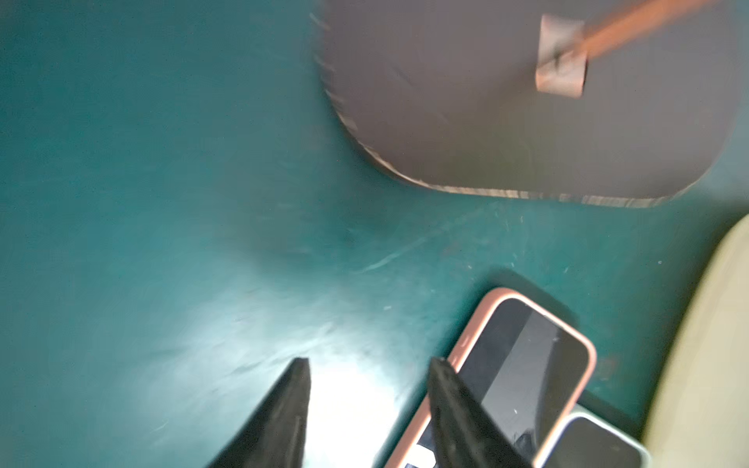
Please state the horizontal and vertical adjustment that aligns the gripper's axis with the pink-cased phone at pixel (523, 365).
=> Right: 0.084 m, down: 0.041 m.
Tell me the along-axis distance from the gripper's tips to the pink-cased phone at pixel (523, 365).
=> 0.034 m.
